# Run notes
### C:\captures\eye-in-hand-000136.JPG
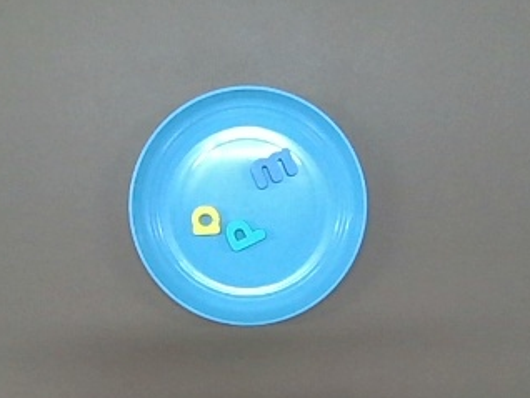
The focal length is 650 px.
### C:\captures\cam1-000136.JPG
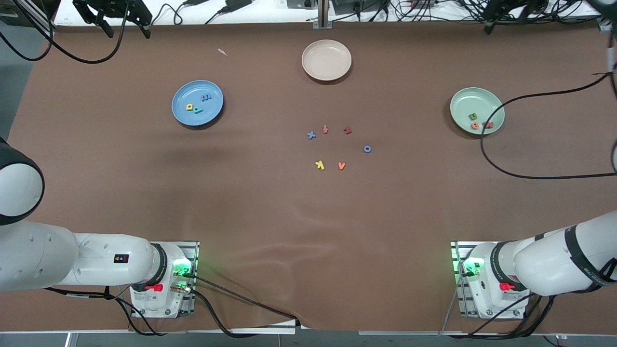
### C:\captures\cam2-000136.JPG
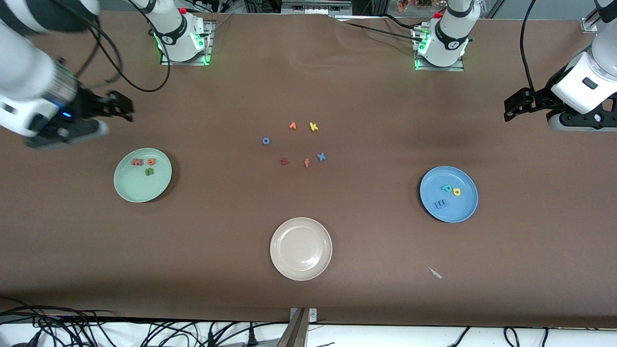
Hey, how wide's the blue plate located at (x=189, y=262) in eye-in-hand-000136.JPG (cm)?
roughly 19.8 cm
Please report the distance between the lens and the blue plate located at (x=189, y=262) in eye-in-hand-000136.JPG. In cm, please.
roughly 56.0 cm
